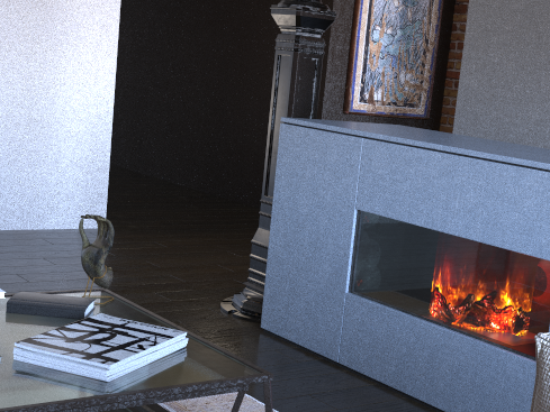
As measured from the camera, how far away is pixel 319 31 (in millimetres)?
4060

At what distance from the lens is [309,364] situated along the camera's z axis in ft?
11.6

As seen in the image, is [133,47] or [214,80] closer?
[214,80]

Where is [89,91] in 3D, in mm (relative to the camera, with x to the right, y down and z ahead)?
(-1026, -634, 5634)

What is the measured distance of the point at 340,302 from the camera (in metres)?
3.51

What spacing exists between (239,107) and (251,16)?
66cm

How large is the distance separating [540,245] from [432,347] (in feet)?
1.80

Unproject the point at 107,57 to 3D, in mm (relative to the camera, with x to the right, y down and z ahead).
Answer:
(-930, -826, 5662)

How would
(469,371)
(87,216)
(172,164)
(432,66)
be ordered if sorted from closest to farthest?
(87,216)
(469,371)
(432,66)
(172,164)

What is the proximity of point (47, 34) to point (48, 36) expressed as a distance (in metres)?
0.01

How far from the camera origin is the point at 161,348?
2.08 m

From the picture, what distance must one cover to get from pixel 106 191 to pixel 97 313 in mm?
3464

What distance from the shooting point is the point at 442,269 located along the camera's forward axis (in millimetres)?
3133

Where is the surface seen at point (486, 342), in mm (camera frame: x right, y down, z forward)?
(640, 415, 2976)

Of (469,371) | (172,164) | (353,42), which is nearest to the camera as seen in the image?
(469,371)

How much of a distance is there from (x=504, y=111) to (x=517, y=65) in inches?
11.0

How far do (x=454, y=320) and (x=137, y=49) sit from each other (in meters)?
6.05

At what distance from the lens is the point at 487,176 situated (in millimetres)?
2954

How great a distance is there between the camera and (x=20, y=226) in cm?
553

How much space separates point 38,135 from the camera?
18.1 ft

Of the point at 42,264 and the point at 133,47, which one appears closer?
the point at 42,264

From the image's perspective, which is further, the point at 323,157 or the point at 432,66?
the point at 432,66

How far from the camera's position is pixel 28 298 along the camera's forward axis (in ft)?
7.76
